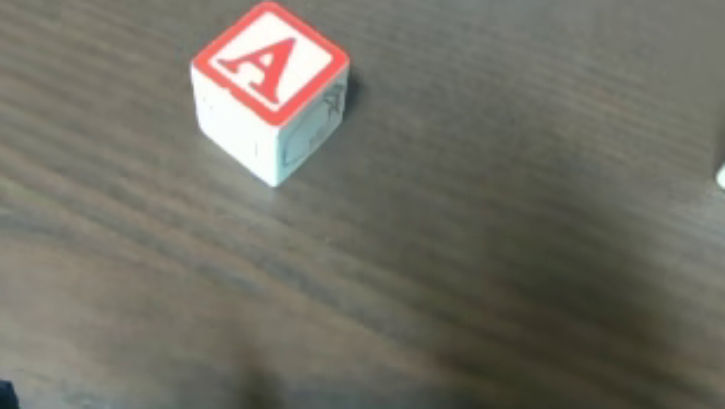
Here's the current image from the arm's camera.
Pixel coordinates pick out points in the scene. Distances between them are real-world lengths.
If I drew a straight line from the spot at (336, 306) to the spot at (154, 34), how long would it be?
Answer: 102 millimetres
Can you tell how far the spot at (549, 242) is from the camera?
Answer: 213 millimetres
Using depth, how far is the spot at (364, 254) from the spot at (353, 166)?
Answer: 27 millimetres
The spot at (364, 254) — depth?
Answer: 206 millimetres
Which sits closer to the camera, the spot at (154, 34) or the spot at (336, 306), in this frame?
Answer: The spot at (336, 306)
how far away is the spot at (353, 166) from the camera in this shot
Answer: 218 millimetres
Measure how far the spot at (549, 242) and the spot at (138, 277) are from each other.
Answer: 110 millimetres
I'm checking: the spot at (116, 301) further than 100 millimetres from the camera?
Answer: Yes
